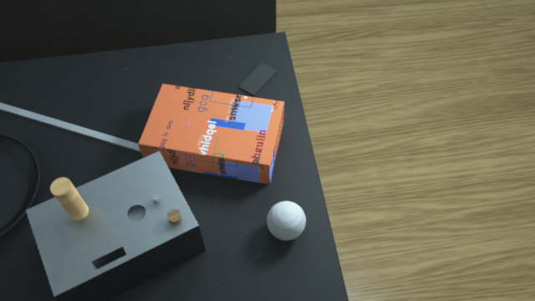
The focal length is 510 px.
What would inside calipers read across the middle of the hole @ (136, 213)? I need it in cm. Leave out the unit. 2.2
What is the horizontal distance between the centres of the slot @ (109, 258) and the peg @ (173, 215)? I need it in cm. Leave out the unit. 8.4
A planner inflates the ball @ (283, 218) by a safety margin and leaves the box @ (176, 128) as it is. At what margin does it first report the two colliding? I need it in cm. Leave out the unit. 4.5
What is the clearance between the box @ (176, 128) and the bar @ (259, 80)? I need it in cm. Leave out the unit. 4.1
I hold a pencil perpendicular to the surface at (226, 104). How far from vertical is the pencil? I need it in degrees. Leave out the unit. 0
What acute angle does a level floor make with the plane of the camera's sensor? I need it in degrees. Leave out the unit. 33
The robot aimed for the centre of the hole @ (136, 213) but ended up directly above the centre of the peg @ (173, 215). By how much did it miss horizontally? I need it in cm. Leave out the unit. 4.7
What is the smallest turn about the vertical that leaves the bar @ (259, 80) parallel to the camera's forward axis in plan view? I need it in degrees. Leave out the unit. 36
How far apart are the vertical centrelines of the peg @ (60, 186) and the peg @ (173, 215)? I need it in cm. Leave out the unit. 11.5
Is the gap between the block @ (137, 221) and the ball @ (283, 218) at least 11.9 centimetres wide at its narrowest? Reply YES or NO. NO
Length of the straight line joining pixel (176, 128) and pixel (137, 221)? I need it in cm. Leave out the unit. 15.1
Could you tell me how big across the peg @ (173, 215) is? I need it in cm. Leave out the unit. 1.6
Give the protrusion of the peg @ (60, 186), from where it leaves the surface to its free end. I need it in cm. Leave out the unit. 6.2
